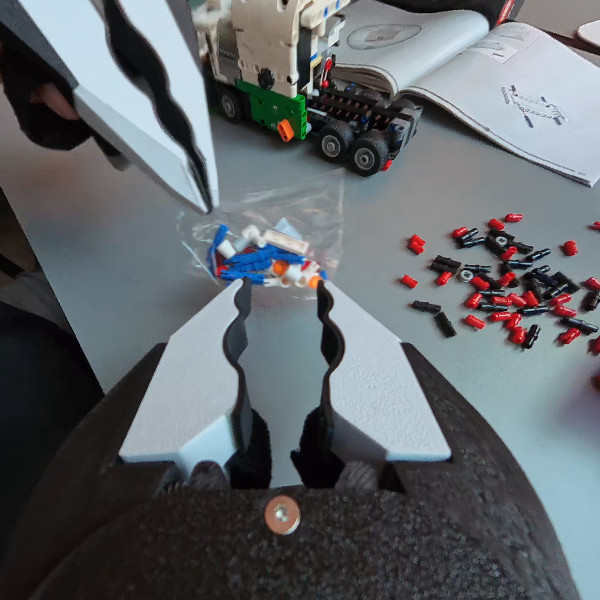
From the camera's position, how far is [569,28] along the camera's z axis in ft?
1.263

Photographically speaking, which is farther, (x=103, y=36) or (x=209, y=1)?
(x=209, y=1)

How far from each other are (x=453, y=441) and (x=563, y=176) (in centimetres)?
29.3

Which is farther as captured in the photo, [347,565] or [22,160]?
[22,160]

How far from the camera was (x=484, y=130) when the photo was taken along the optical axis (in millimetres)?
276

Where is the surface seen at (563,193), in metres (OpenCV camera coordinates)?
(0.206, -0.082, 0.243)

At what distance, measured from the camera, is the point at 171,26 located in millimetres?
140

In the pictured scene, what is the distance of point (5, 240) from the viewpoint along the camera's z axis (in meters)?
1.119

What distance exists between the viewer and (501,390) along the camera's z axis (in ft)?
0.543

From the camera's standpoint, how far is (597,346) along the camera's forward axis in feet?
0.570

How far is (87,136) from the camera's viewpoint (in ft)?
0.508

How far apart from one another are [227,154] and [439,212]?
19.3 cm

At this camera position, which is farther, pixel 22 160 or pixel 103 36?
pixel 22 160

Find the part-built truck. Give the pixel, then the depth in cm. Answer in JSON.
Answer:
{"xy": [297, 78], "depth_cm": 23.5}

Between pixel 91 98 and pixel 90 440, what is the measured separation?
0.128 m

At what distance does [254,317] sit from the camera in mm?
191

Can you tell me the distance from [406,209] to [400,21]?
32.5 centimetres

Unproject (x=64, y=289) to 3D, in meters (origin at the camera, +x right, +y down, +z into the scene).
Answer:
(-0.169, -0.007, 0.203)

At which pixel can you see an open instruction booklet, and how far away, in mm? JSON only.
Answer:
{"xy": [485, 89], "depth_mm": 297}
